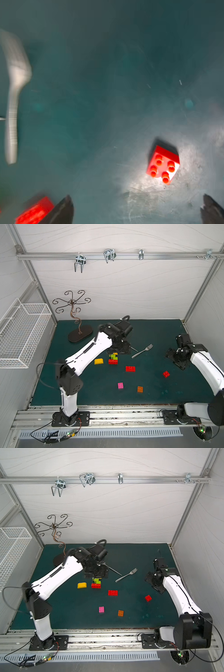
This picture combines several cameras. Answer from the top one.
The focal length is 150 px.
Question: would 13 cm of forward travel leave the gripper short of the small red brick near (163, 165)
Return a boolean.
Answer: False

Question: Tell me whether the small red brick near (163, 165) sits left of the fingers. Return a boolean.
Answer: False

